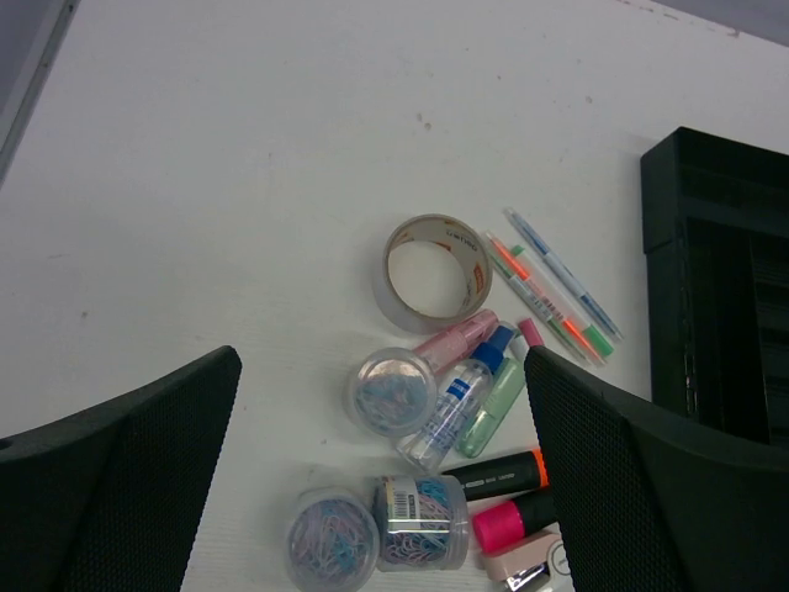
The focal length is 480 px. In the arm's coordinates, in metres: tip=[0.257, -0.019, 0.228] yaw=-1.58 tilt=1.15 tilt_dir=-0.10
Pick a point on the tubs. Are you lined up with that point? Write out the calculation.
Tubs: at (391, 389)
Where the gripper would land if lowered straight down: (325, 418)
Offset right in the image ~ 0.038 m
Offset up in the image ~ 0.017 m
Image right, in the arm's axes = (cos(yaw), sin(yaw)) = (cos(-1.58), sin(-1.58)) = (-0.009, -1.000)
Image up, in the arm's axes = (-sin(yaw), cos(yaw)) = (1.000, -0.009)
Move = offset right * image right + offset up * image up = 0.038 * (-0.009, -1.000) + 0.017 * (1.000, -0.009) = (0.017, -0.038) m
Target = tip + move = (0.257, -0.019) + (0.017, -0.038) = (0.274, -0.057) m
Distance to move = sqrt(0.017**2 + (-0.038)**2) = 0.042 m
Lined up (within 0.02 m)? 0.042 >= 0.02, so no
